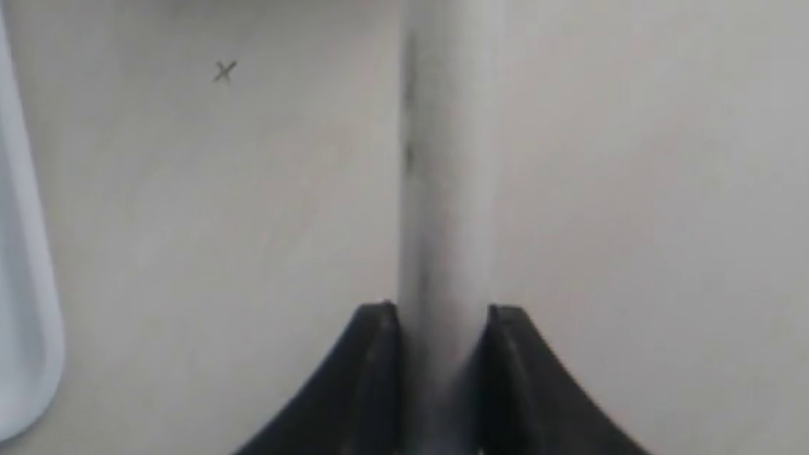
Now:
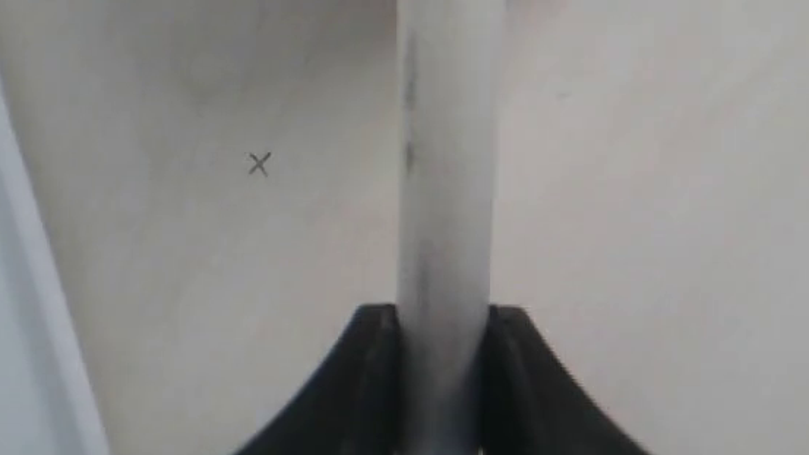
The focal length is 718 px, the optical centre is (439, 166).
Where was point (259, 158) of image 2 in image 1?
[225, 66]
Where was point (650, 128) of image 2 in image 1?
[576, 66]
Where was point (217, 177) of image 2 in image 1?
[184, 82]
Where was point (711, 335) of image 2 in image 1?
[624, 258]
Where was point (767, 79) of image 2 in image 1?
[679, 31]
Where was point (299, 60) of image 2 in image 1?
out of view
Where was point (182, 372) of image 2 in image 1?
[138, 262]
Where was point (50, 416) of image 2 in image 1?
[8, 296]
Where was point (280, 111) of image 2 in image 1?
[246, 27]
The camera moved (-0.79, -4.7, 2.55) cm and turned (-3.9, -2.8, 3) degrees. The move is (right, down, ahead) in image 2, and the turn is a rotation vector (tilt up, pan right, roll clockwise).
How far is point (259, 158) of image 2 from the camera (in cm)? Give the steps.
Match in image 1: (225, 66)
Lens distortion: small
Corrected for the turn = (225, 66) rotated by (3.9, 2.8, -3) degrees = (254, 28)
Shift in y = 28 - 158 = -130 px
Pixels from centre = 28 - 166 = -138 px
Depth = (focal length * move down - pixels from centre * move ahead) / shift = (718 * (-4.7) - (-138) * 2.55) / (-130) = (-3374.6 - (-351.9)) / (-130) = -3022.7 / (-130) = 23.3 cm
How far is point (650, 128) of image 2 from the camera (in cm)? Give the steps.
Match in image 1: (576, 66)
Lens distortion: small
Corrected for the turn = (576, 66) rotated by (3.9, 2.8, -3) degrees = (608, 6)
Shift in y = 6 - 128 = -122 px
Pixels from centre = 6 - 166 = -160 px
Depth = (focal length * move down - pixels from centre * move ahead) / shift = (718 * (-4.7) - (-160) * 2.55) / (-122) = (-3374.6 - (-408)) / (-122) = -2966.6 / (-122) = 24.3 cm
